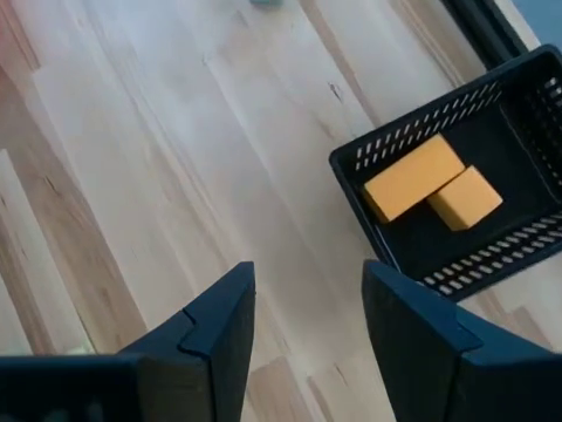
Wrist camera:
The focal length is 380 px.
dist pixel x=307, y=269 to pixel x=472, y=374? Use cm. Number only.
22.7
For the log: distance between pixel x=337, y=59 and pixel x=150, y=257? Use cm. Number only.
21.2
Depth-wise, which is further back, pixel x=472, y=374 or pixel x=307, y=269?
pixel x=307, y=269
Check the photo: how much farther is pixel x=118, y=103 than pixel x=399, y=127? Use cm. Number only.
7.0
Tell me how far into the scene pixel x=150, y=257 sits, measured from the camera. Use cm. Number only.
28.9
